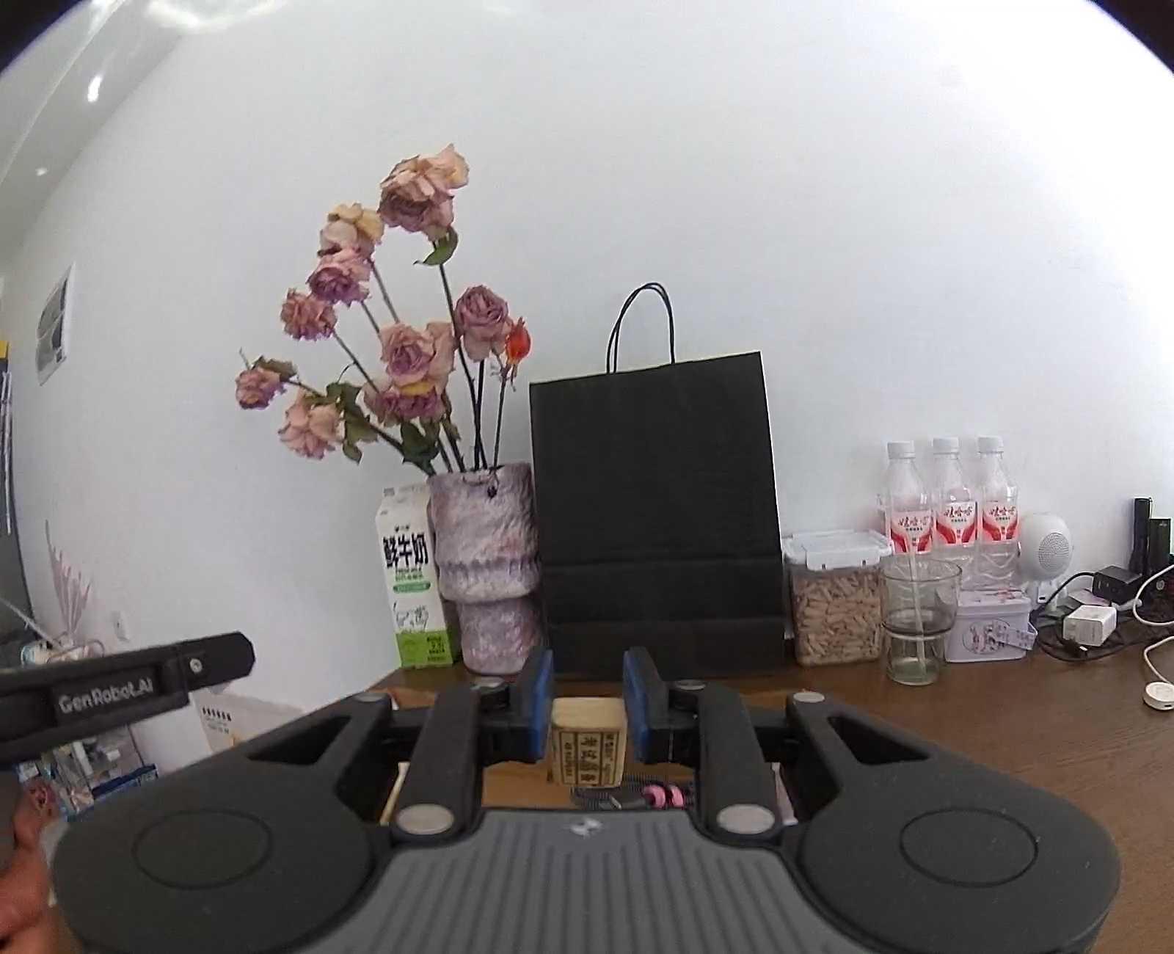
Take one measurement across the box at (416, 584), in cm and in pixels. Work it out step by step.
Real size ≈ 23.5 cm
Edge pixels: (397, 487), (432, 665)
Size in the image = sqrt((432 - 397)^2 + (665 - 487)^2) = 181 px
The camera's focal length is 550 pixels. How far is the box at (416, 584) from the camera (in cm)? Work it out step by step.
Depth = focal length * real size / size in the image = 550 * 23.5 / 181 = 71.4 cm
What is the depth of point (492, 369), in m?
0.63
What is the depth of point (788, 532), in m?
0.62
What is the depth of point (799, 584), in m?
0.53
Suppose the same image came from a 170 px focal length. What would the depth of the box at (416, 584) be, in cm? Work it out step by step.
Depth = focal length * real size / size in the image = 170 * 23.5 / 181 = 22.1 cm
